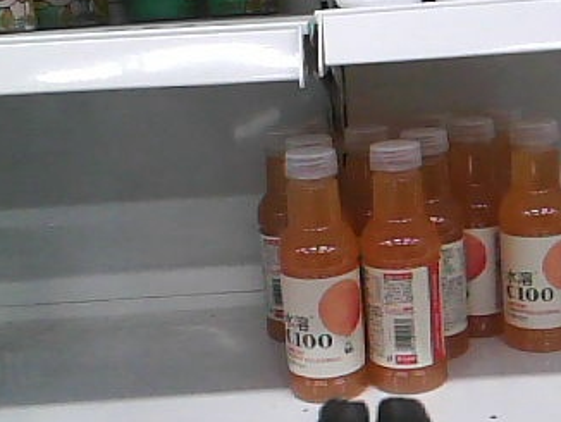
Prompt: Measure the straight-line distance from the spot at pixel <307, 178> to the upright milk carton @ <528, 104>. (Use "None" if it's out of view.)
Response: None

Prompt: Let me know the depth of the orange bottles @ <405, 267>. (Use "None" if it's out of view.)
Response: Roughly 63.7cm

